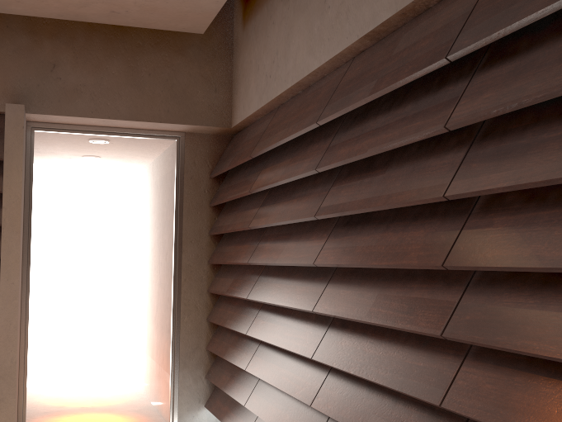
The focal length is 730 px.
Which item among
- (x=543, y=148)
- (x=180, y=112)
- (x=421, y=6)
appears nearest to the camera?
(x=543, y=148)

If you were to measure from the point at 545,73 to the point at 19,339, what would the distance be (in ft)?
11.7

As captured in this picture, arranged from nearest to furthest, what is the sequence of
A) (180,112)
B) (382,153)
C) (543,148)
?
(543,148) → (382,153) → (180,112)

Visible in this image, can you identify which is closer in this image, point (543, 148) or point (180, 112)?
point (543, 148)

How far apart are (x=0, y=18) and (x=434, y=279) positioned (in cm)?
322

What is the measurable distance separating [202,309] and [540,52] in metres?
3.35

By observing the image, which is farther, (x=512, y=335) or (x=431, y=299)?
(x=431, y=299)

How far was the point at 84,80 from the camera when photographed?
14.4 feet

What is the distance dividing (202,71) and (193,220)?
37.8 inches

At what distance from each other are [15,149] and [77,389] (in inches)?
61.9

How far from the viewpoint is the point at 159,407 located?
4.68 meters

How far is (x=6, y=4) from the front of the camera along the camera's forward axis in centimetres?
389

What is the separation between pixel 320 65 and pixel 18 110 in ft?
5.98

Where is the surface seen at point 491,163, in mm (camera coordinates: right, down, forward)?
(530, -118, 1898)

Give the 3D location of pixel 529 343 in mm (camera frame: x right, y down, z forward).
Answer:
(556, 297, 1669)

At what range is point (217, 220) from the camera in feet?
15.8

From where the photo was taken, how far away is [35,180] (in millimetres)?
4530

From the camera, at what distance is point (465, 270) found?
210cm

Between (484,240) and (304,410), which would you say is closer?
(484,240)

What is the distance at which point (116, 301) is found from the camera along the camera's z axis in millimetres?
4639

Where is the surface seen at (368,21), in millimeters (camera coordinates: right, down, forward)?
(318, -691, 2749)

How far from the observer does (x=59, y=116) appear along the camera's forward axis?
4.36 meters

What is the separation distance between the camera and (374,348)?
98.7 inches
